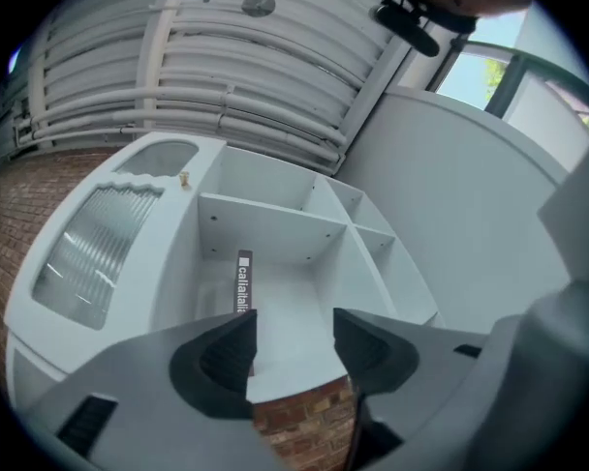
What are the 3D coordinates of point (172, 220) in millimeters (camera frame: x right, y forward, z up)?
(-182, 183, 24)

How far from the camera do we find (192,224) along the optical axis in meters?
0.250

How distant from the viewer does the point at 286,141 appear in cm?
99.1

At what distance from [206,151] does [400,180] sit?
1.103 meters

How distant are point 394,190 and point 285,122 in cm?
92.4

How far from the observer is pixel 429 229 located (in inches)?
25.80

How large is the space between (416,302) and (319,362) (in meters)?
0.396

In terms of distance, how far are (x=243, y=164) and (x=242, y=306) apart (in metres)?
0.494

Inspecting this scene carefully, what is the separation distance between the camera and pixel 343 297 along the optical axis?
38.3 centimetres

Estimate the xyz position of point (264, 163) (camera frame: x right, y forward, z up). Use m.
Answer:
(-0.115, 0.530, 0.279)

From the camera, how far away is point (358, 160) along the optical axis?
3.923 ft

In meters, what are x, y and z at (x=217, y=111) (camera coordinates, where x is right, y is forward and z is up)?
(-0.561, 0.804, 0.903)

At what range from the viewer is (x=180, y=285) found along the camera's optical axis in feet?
0.658

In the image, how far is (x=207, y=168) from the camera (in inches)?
11.75

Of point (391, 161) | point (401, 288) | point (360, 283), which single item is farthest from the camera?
point (391, 161)

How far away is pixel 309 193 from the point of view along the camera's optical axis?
2.142 feet

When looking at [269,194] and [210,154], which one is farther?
[269,194]

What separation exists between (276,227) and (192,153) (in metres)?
0.334

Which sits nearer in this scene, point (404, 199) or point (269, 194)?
point (269, 194)

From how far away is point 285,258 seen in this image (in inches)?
19.30

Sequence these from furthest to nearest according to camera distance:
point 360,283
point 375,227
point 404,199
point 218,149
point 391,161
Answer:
point 391,161 > point 404,199 > point 375,227 > point 218,149 > point 360,283

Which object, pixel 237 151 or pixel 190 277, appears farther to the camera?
pixel 237 151

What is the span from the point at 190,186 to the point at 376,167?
124.7 cm
